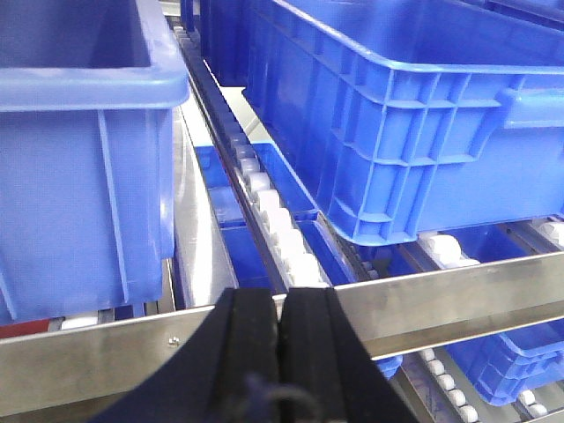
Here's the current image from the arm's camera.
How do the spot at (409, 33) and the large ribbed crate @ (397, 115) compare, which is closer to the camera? the large ribbed crate @ (397, 115)
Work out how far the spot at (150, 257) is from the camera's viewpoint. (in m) roughly 0.284 m
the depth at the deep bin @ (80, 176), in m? roughly 0.239 m
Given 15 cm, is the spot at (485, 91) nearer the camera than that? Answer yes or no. no
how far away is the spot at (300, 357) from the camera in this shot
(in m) roughly 0.082 m
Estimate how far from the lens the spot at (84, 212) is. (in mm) roughly 252 mm
